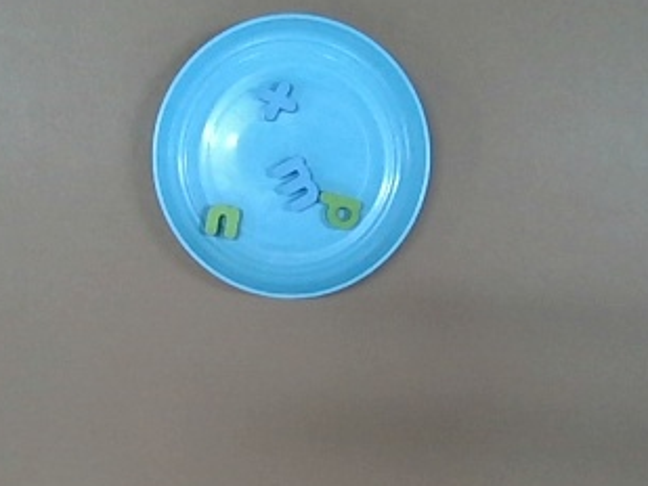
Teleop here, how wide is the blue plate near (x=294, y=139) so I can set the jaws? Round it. 20 cm.
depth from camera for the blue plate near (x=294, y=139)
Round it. 60 cm.
